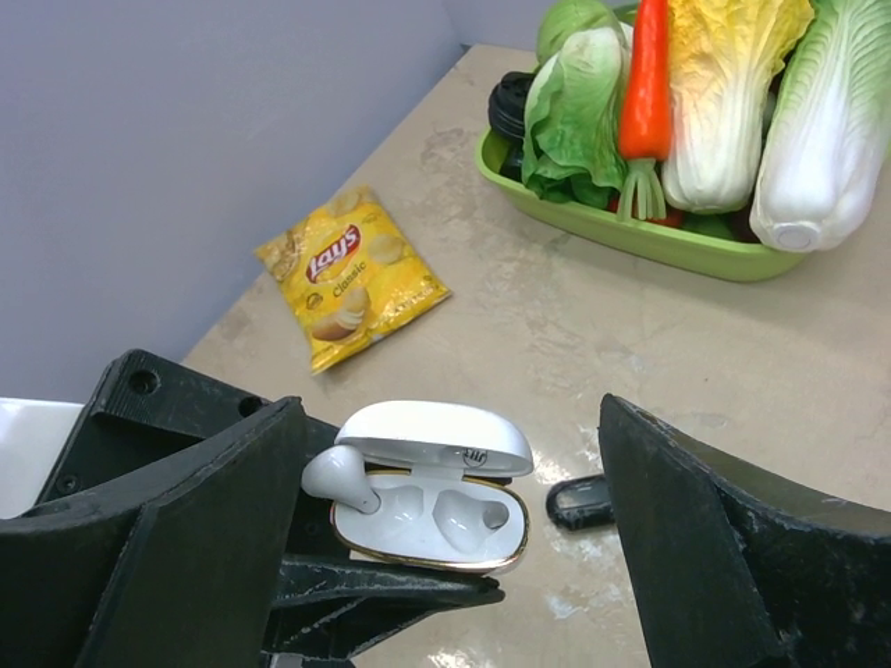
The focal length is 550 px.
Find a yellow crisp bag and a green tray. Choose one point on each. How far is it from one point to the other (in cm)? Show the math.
Yellow crisp bag: pixel (357, 277), depth ≈ 62.7 cm
Green tray: pixel (629, 237), depth ≈ 49.7 cm
Offset across the image ≈ 27.2 cm
Depth offset = 62.7 − 49.7 = 13.0 cm
Distance = √(offset across the image² + depth offset²) = √(27.2² + 13.0²) = 30.1 cm
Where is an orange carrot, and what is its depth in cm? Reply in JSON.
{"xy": [645, 85], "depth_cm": 42.9}
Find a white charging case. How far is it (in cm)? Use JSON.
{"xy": [433, 518], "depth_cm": 14.5}
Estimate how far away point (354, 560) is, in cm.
15.0
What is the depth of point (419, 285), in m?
0.594
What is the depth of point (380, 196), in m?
0.725
